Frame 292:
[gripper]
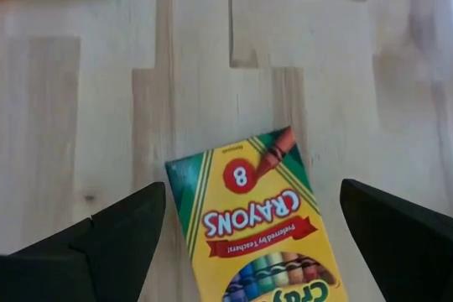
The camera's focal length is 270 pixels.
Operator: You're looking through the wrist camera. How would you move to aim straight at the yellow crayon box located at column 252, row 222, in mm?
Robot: Aiming the tool tip at the yellow crayon box located at column 252, row 222 without moving forward requires 1 millimetre to the left and 28 millimetres down.
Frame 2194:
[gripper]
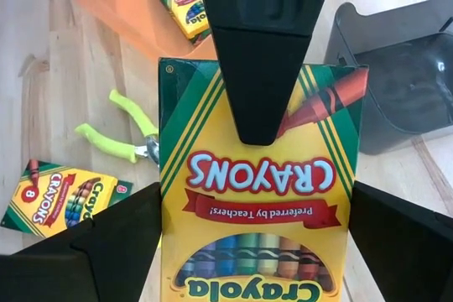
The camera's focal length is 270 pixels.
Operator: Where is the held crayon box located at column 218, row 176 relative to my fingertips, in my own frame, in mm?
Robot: To bring the fingertips to the held crayon box located at column 218, row 176, the gripper must move 16 millimetres to the left, 15 millimetres up and 13 millimetres back.
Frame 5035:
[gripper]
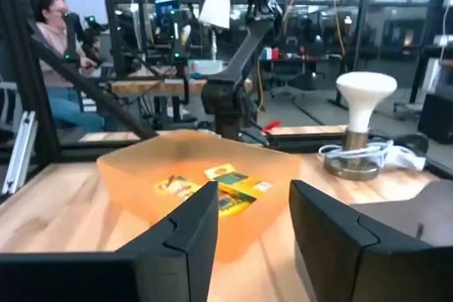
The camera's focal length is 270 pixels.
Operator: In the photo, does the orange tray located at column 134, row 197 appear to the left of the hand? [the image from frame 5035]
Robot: yes
